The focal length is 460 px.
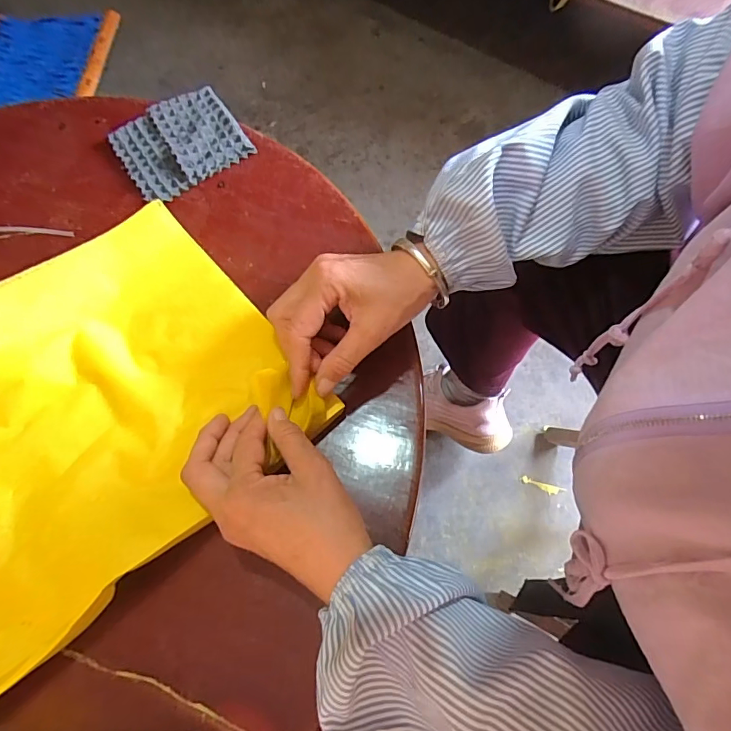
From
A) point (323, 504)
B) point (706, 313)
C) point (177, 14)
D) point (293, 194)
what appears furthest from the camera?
point (177, 14)

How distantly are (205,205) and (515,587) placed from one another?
2.383ft

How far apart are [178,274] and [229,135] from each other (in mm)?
192

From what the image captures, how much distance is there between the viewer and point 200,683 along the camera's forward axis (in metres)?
0.30

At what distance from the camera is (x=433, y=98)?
1.26 m

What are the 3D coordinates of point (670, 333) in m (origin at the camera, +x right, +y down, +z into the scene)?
(0.147, -0.016, 0.221)

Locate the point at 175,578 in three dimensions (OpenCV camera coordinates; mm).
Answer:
(-135, 151, 324)

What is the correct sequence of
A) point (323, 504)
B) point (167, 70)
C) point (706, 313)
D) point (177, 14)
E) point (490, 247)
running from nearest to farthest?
1. point (706, 313)
2. point (323, 504)
3. point (490, 247)
4. point (167, 70)
5. point (177, 14)

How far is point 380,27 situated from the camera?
1.39 m

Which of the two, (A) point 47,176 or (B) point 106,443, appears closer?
(B) point 106,443

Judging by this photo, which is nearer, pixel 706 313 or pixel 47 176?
pixel 706 313

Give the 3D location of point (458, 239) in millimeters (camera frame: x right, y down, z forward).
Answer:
(66, -90, 326)

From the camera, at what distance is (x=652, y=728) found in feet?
0.70

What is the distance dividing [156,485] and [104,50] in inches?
38.02

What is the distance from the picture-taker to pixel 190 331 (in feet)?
1.25

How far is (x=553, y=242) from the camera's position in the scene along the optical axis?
33.4cm

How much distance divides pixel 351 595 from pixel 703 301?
227 mm

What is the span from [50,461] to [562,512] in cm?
77.0

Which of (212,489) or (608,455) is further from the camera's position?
(212,489)

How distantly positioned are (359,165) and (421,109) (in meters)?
0.26

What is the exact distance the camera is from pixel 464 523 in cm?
80.9

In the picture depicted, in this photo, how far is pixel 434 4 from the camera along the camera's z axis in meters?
1.29

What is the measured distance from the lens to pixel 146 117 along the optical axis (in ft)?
1.66
